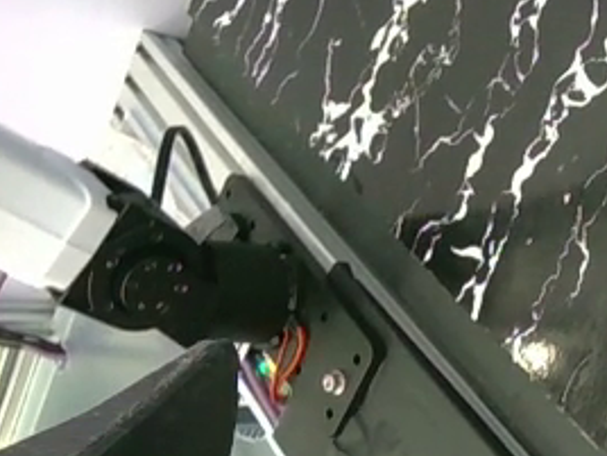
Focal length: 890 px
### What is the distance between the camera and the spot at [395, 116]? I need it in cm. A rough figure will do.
51

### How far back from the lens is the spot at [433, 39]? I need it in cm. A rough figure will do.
49

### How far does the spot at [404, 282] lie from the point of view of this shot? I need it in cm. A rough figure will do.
50

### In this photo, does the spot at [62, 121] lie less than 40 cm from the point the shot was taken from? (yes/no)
No

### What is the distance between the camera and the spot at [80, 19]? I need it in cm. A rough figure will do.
76

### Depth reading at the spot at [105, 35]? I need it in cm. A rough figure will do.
77

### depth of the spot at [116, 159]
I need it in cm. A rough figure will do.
80

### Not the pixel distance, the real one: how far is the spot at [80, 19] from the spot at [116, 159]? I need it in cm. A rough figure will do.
12

